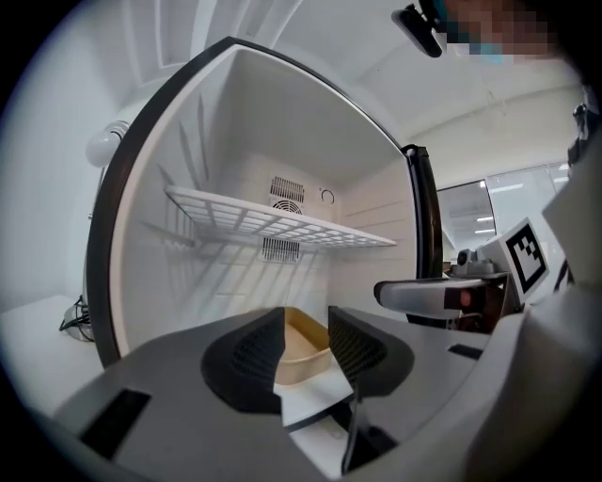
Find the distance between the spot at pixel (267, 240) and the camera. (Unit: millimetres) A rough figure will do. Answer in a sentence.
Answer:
The spot at pixel (267, 240) is at a depth of 303 mm.
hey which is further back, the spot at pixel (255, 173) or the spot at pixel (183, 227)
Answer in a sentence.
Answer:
When the spot at pixel (255, 173) and the spot at pixel (183, 227) are compared by camera distance, the farther is the spot at pixel (255, 173).
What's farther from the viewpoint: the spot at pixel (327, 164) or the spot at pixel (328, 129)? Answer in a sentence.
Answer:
From the camera's viewpoint, the farther of the spot at pixel (327, 164) and the spot at pixel (328, 129) is the spot at pixel (327, 164).
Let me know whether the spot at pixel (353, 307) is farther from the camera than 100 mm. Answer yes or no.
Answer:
yes
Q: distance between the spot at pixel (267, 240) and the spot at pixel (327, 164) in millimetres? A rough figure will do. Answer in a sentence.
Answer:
Measured in 3D, the distance from the spot at pixel (267, 240) to the spot at pixel (327, 164) is 235 mm.
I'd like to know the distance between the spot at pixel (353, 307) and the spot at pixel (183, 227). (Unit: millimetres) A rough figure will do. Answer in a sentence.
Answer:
The spot at pixel (353, 307) and the spot at pixel (183, 227) sit about 373 mm from each other.
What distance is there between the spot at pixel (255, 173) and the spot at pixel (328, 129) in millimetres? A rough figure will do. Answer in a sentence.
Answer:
The spot at pixel (328, 129) lies at a distance from the spot at pixel (255, 173) of about 180 mm.
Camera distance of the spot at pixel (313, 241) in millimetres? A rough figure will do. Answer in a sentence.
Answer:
Looking through the camera, the spot at pixel (313, 241) is about 309 mm away.
